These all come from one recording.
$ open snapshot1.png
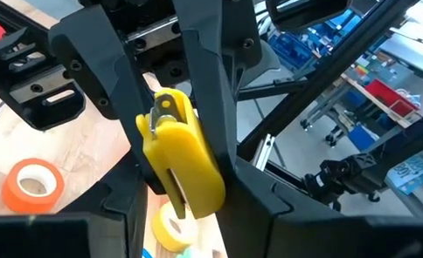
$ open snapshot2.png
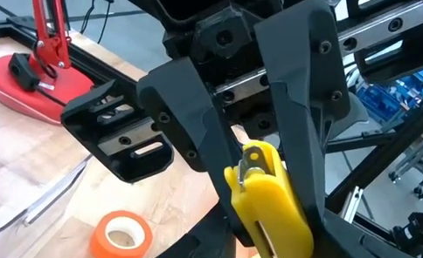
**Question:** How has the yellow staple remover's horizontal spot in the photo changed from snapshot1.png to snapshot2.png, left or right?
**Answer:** right

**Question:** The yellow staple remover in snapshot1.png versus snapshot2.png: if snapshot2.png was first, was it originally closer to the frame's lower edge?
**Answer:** yes

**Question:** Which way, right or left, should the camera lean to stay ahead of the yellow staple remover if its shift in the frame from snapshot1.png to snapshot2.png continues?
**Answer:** right

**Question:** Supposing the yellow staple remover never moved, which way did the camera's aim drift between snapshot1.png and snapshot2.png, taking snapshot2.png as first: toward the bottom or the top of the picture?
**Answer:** the bottom

